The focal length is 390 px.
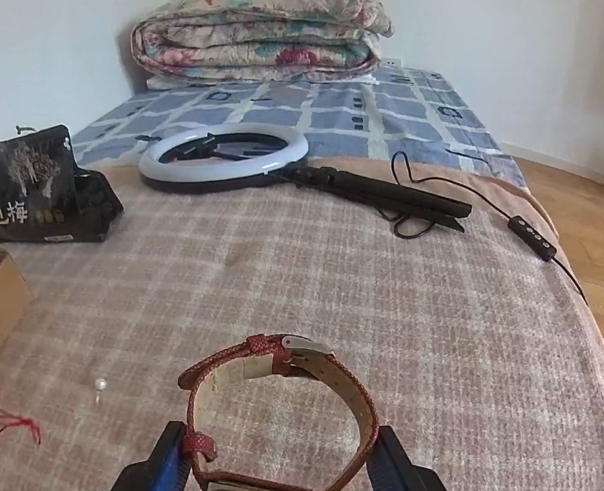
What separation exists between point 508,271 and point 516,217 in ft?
0.345

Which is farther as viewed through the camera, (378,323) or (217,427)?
(378,323)

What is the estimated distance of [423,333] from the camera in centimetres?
29.4

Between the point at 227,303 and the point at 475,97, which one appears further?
the point at 475,97

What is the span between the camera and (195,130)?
2.121 ft

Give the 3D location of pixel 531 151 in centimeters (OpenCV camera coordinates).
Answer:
(104.9, -48.9, 151.4)

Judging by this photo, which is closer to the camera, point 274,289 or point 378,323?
point 378,323

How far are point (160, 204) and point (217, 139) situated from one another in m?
0.222

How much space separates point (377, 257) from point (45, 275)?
0.361 m

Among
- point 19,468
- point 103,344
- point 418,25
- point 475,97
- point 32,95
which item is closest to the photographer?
point 19,468

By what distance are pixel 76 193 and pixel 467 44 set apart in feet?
5.028

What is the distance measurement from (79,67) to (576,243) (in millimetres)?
1558

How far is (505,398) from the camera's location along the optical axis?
240 mm

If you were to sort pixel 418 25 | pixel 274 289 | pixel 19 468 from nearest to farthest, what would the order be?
1. pixel 19 468
2. pixel 274 289
3. pixel 418 25

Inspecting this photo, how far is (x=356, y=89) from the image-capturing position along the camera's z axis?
3.264 ft

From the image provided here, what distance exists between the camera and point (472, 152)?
66.6 cm

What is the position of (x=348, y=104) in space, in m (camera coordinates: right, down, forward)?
(0.113, -0.342, 0.876)

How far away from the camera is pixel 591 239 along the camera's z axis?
105.6 cm

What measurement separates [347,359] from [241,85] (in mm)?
955

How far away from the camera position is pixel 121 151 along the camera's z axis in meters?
0.670

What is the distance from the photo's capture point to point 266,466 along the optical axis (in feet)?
0.678

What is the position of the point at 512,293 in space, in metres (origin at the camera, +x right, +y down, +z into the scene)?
(0.205, 0.037, 0.333)

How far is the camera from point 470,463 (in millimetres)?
203
